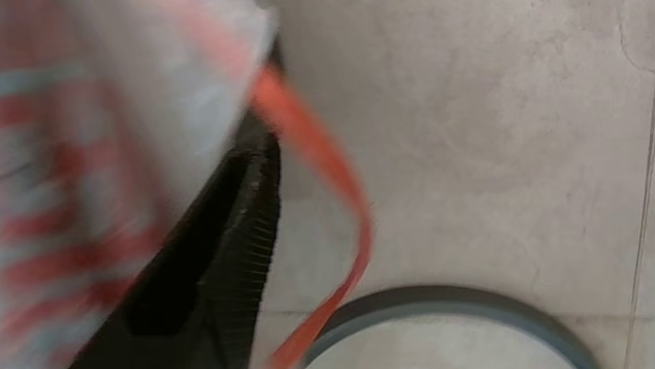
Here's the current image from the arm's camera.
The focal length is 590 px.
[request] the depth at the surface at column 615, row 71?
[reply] 312 mm
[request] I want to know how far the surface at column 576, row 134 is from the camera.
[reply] 327 mm
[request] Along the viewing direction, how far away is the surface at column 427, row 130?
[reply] 342 mm
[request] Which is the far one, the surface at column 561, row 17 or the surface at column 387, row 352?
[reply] the surface at column 387, row 352
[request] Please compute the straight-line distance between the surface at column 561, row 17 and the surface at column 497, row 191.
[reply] 107 mm
